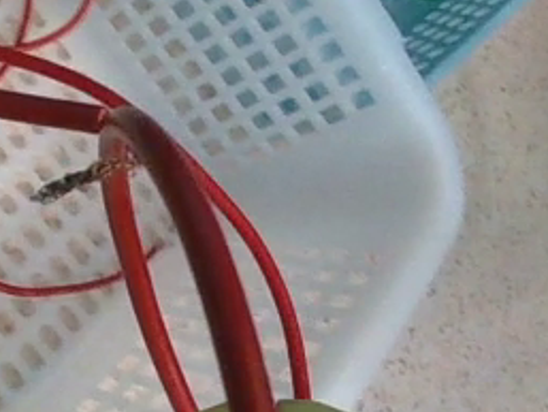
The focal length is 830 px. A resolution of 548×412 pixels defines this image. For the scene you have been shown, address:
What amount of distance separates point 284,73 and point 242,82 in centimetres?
1.9

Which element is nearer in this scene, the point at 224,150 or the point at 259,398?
the point at 259,398

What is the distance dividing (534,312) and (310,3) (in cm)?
27.3

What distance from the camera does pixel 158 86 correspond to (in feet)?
1.076

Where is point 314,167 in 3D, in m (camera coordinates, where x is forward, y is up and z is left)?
(0.314, 0.015, -0.015)

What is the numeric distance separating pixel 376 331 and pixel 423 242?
0.039 metres

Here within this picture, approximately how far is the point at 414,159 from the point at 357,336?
7.1cm

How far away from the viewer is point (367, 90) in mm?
292

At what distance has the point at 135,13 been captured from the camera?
0.315 metres

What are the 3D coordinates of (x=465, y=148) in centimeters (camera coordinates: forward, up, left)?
(47.0, 3.3, -10.8)

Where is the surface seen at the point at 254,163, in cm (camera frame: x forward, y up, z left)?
(32.9, 1.7, 0.8)

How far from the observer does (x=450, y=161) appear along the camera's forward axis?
0.293m

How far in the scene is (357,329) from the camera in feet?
0.841

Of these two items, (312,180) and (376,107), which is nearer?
(376,107)

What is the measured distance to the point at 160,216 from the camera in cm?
33.5

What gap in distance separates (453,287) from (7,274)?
0.791 ft

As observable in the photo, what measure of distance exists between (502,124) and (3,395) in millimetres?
330

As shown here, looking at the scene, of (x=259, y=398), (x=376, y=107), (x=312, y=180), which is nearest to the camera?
(x=259, y=398)

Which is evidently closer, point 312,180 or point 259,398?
point 259,398

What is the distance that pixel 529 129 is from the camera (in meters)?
0.511

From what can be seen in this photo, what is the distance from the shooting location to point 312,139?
31.2 cm

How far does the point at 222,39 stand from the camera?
305 millimetres

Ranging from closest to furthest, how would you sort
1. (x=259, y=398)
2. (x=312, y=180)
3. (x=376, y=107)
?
(x=259, y=398) → (x=376, y=107) → (x=312, y=180)
